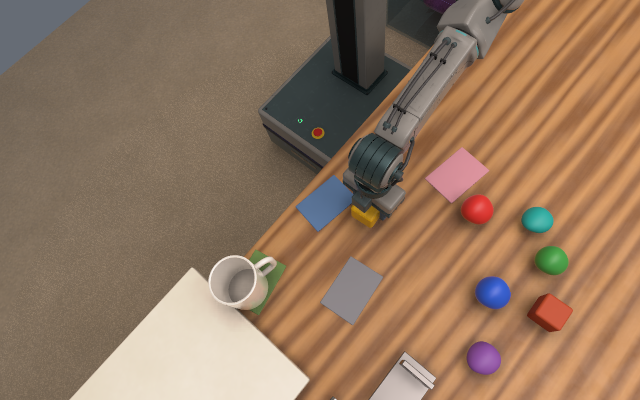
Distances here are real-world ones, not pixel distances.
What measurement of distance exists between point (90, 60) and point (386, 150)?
212.0 centimetres

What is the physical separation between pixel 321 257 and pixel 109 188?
139.6 cm

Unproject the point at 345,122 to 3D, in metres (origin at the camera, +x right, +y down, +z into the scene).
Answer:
(0.095, -0.289, 1.514)

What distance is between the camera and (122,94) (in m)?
2.030

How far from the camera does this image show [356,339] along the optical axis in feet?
2.528

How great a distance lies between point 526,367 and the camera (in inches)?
28.32

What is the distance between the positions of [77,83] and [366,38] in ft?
5.289

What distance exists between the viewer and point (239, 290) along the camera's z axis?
2.697ft

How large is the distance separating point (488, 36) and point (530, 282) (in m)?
0.454

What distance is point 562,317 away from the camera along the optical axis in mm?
698

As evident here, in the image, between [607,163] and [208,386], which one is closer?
[208,386]

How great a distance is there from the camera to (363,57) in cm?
138.0

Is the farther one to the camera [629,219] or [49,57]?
[49,57]

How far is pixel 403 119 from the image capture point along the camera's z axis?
62.0cm

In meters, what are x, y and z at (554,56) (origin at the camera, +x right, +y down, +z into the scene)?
(0.544, -0.333, 0.942)

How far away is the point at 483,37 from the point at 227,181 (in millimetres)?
1326

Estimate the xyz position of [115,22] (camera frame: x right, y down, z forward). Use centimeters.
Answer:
(-111.8, -97.0, 222.1)

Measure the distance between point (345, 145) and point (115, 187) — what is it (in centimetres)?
134.4

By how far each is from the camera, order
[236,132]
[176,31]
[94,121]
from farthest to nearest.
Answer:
[176,31] → [94,121] → [236,132]

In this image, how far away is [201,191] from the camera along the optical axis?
1.777 metres

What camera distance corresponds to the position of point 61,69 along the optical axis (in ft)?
7.029

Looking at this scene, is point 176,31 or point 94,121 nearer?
point 94,121

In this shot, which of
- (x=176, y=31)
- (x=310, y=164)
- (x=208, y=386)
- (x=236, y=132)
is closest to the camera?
(x=208, y=386)
